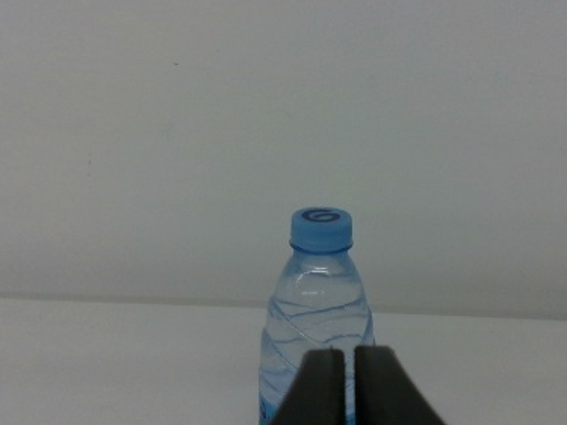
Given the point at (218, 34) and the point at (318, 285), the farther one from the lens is the point at (218, 34).
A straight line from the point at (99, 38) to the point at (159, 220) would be 6.5 in long.
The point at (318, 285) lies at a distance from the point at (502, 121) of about 12.6 in.
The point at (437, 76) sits 22.6 in from the camera.
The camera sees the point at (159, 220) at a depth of 25.2 in.
